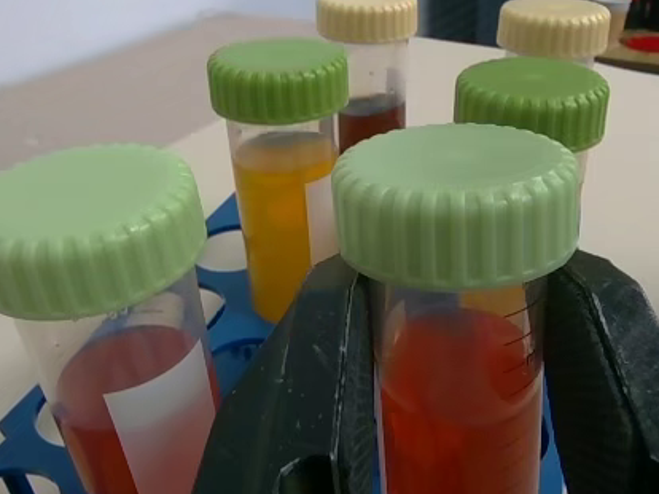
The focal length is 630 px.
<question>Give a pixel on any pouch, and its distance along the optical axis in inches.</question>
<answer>No pouch in view, so I can't say.</answer>
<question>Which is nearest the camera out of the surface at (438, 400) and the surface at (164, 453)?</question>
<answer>The surface at (438, 400) sits closer.</answer>
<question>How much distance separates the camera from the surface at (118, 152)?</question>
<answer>The depth is 4.7 inches.</answer>
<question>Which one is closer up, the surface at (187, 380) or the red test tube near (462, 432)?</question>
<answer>Closer: the red test tube near (462, 432)</answer>
